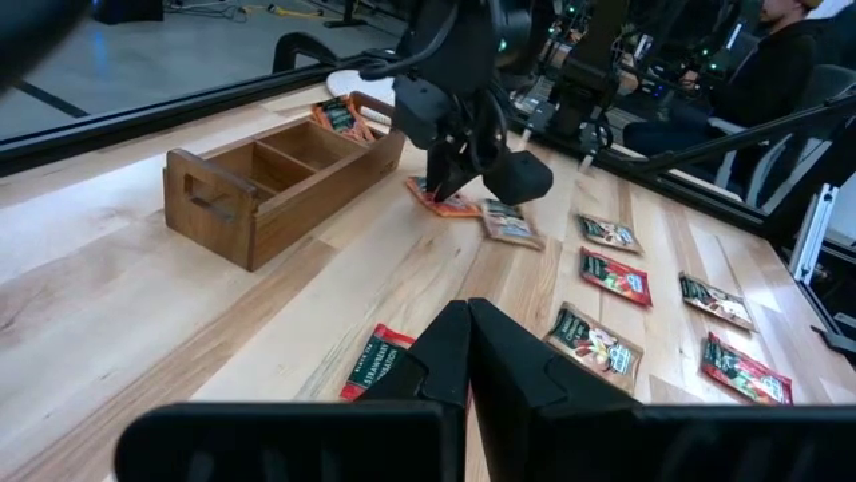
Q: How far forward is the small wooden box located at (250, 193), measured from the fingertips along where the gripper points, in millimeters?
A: approximately 170 mm
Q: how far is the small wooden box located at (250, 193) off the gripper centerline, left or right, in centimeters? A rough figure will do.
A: left 12 cm
